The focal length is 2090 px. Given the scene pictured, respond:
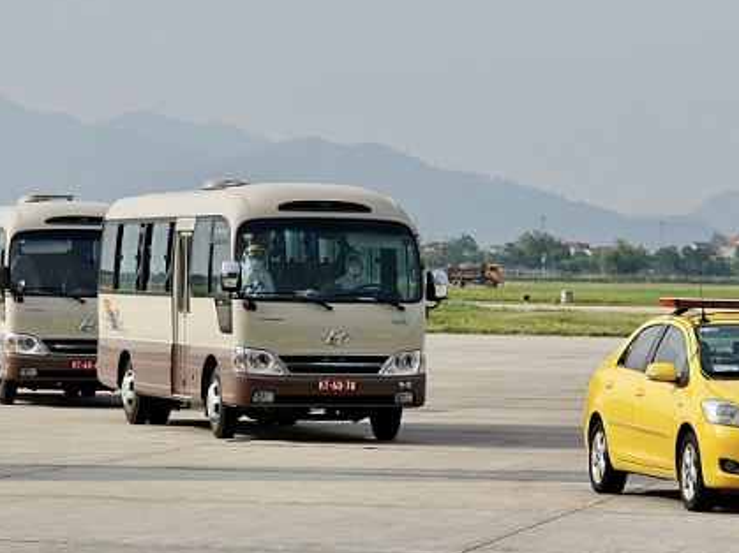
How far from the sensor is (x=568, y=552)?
43.7 ft

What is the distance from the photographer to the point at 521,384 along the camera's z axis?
36.3m

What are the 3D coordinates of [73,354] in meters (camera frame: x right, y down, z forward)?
(-4.21, 1.11, 29.74)

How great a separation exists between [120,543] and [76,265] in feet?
55.1

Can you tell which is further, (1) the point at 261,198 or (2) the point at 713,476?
(1) the point at 261,198

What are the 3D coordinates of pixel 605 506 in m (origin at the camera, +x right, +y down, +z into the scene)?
(1.86, 1.81, 16.42)

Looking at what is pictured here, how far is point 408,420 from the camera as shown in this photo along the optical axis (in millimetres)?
27495

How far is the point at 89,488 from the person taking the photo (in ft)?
56.6

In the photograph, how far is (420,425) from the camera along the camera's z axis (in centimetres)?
2632

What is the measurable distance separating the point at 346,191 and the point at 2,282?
25.5 feet

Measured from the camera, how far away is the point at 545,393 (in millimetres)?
33659

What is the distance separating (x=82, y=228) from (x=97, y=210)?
352 millimetres

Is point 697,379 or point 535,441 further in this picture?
point 535,441

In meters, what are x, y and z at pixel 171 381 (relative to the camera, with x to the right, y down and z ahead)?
(-2.35, 1.25, 24.94)

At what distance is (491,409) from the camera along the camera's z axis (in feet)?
96.9

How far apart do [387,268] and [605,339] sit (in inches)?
1506

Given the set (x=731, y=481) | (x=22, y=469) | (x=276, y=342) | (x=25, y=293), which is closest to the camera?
(x=731, y=481)

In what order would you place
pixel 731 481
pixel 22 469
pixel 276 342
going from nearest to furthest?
pixel 731 481 < pixel 22 469 < pixel 276 342

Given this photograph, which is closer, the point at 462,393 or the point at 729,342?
the point at 729,342

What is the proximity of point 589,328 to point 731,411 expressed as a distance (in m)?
51.7

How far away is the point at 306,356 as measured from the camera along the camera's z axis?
22726mm

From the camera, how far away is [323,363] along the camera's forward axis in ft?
74.6

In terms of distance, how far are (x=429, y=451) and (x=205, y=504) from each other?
614 cm
